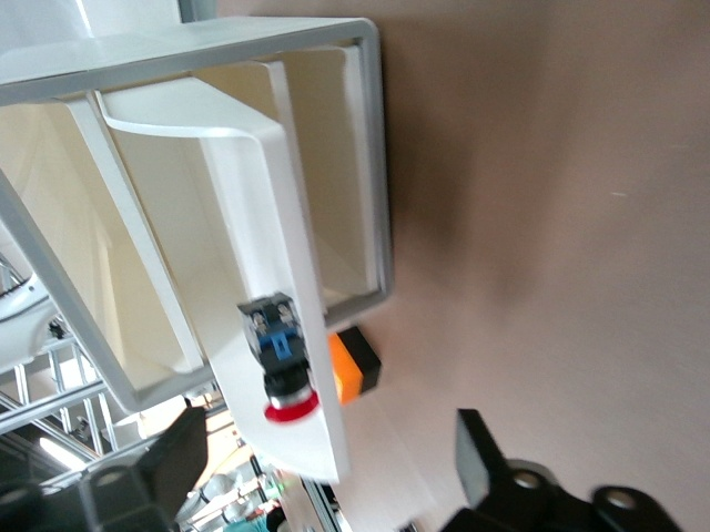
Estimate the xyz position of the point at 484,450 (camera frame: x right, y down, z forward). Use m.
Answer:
(0.036, 0.051, 0.122)

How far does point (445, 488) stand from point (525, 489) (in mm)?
492

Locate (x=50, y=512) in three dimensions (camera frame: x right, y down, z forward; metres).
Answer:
(-0.074, 0.058, 0.102)

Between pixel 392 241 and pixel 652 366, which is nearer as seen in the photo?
pixel 652 366

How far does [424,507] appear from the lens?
0.625 metres

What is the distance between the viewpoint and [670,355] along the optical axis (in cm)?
22.2

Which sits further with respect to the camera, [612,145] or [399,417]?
[399,417]

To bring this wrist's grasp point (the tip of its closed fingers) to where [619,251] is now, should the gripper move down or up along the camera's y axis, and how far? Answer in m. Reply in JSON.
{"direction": "up", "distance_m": 0.073}

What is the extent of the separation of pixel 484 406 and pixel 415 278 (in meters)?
0.135

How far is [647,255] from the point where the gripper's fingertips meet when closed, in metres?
0.179

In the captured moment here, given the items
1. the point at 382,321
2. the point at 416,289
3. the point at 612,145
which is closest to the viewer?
the point at 612,145

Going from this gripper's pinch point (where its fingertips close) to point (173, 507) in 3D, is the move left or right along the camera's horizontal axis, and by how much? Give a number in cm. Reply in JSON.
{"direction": "left", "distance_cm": 4.4}

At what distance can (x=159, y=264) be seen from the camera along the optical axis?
33.2cm

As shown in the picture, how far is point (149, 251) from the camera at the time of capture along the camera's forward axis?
0.324 m

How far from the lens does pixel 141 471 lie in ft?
0.380

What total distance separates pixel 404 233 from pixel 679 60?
26.1cm

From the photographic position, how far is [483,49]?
262mm

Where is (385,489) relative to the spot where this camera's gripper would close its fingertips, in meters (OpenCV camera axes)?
(0.059, 0.332, 0.607)

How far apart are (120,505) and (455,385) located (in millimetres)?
368

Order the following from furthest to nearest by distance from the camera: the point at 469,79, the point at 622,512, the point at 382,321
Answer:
the point at 382,321 > the point at 469,79 > the point at 622,512

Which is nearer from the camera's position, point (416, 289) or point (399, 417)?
point (416, 289)

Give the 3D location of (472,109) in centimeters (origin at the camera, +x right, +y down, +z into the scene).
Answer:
(7.6, -10.8, 28.7)

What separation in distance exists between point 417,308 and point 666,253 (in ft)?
0.848

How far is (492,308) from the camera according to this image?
1.111ft

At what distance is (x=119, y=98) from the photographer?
0.256 m

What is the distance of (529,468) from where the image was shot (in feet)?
0.379

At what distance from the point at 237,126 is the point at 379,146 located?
0.212m
